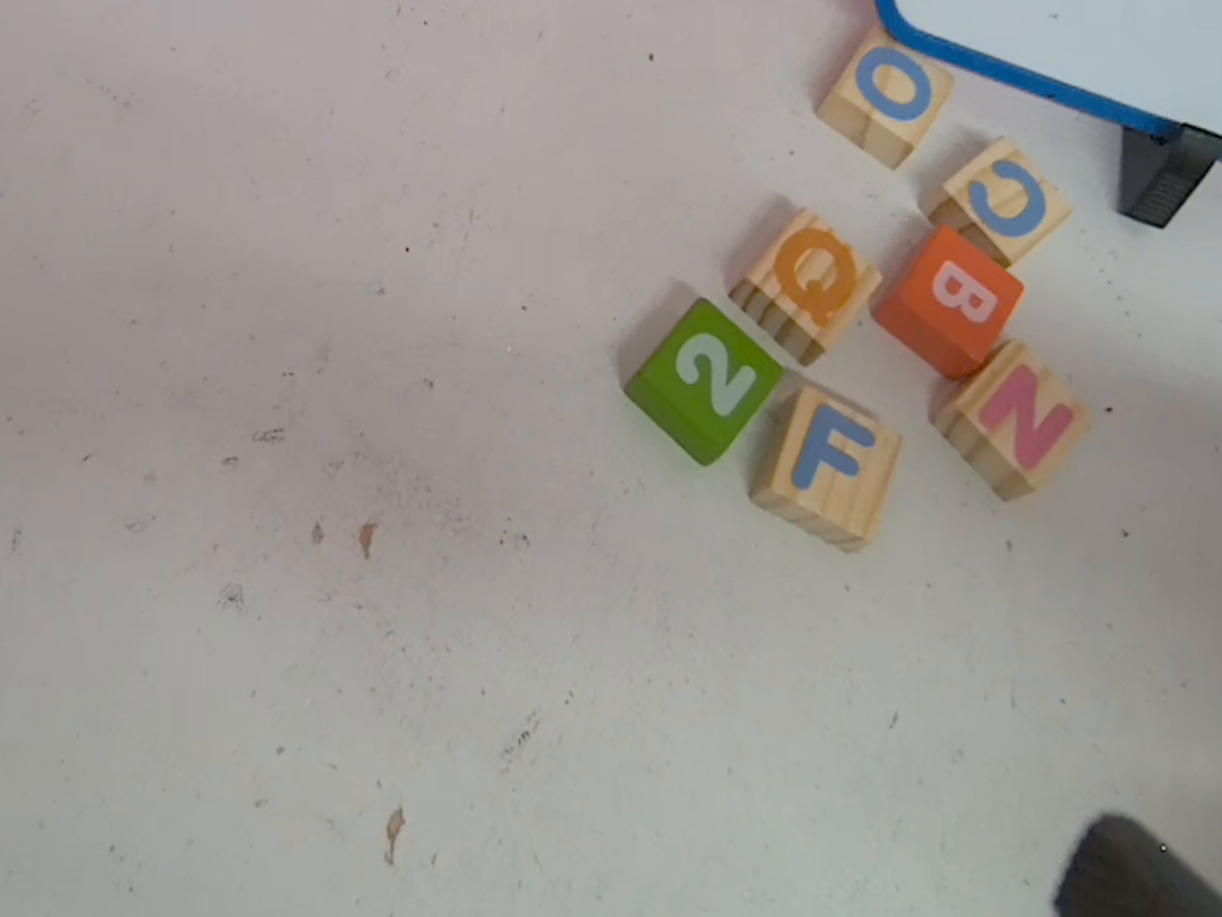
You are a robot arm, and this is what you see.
Input: To grasp the block at column 709, row 378, what opening width is needed?
[A] 2.1 inches [B] 1.2 inches
Output: B
Input: camera to the block at column 709, row 378 distance pls
[A] 16.9 inches [B] 7.3 inches [C] 11.1 inches [D] 4.8 inches
Output: C
